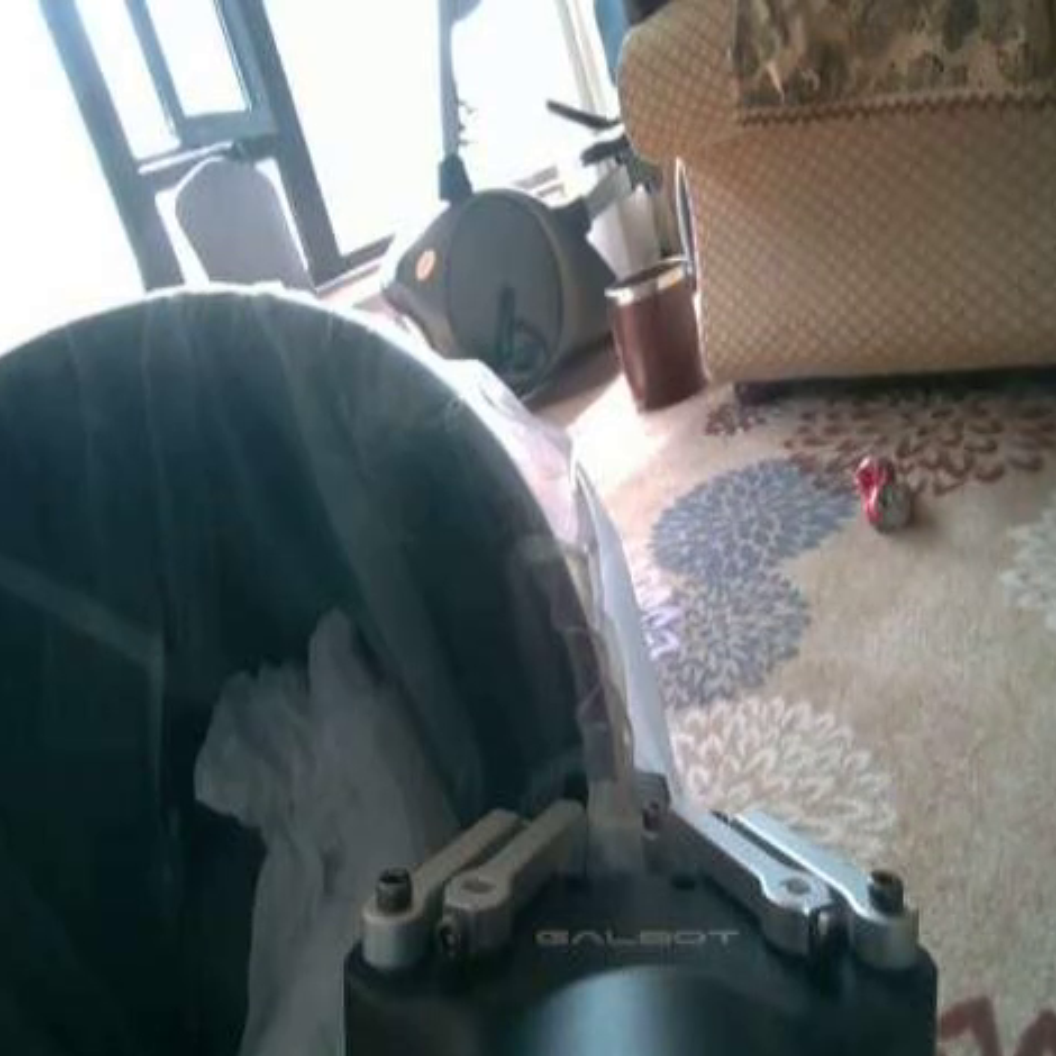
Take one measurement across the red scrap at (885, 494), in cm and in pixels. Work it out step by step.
Real size ≈ 10.7 cm
Opposite edges: (873, 457), (897, 529)
Apparent size = √((897 - 873)² + (529 - 457)²) = 76 px
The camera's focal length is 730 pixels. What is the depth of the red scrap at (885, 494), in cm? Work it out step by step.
Depth = focal length · real size / apparent size = 730 · 10.7 / 76 = 102.8 cm
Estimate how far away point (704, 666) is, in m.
0.975
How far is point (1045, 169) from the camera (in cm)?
110.6
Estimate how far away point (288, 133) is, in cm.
278.9
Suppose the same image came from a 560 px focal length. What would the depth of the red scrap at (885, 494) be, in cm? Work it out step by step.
Depth = focal length · real size / apparent size = 560 · 10.7 / 76 = 78.8 cm
